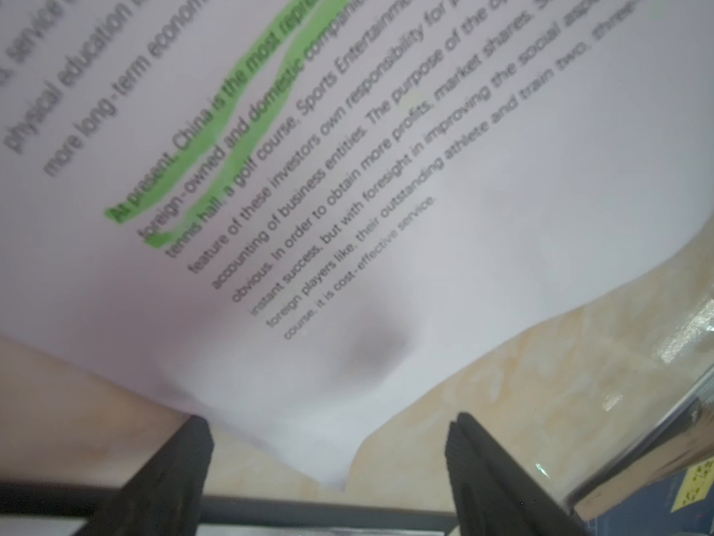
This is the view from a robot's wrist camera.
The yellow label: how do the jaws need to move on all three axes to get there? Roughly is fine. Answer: 28 cm right, 16 cm down and 8 cm forward
